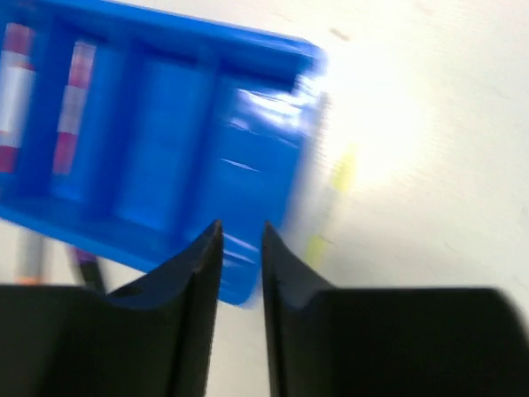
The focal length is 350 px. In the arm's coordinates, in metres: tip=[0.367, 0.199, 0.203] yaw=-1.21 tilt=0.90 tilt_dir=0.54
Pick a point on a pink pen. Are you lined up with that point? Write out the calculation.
Pink pen: at (83, 51)
Where the gripper would land if lowered vertically: (280, 210)
Error right in the image ≈ -0.222 m
Error up in the image ≈ 0.159 m
Image right, in the arm's axes = (cos(yaw), sin(yaw)) = (cos(-1.21), sin(-1.21)) = (0.353, -0.936)
Image up, in the arm's axes = (-sin(yaw), cos(yaw)) = (0.936, 0.353)
Move = error right × image right + error up × image up = -0.222 × (0.353, -0.936) + 0.159 × (0.936, 0.353) = (0.070, 0.264) m
Goal = tip + move = (0.367, 0.199) + (0.070, 0.264) = (0.437, 0.463) m
Distance to move = √(0.070² + 0.264²) = 0.273 m
Lined up (within 0.02 m)? 0.273 ≥ 0.02, so no
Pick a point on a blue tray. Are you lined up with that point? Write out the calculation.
Blue tray: at (199, 115)
Where the gripper would land if lowered vertically: (280, 210)
Error right in the image ≈ -0.092 m
Error up in the image ≈ 0.087 m
Image right, in the arm's axes = (cos(yaw), sin(yaw)) = (cos(-1.21), sin(-1.21)) = (0.353, -0.936)
Image up, in the arm's axes = (-sin(yaw), cos(yaw)) = (0.936, 0.353)
Move = error right × image right + error up × image up = -0.092 × (0.353, -0.936) + 0.087 × (0.936, 0.353) = (0.049, 0.117) m
Goal = tip + move = (0.367, 0.199) + (0.049, 0.117) = (0.416, 0.316) m
Distance to move = √(0.049² + 0.117²) = 0.127 m
Lined up (within 0.02 m)? 0.127 ≥ 0.02, so no
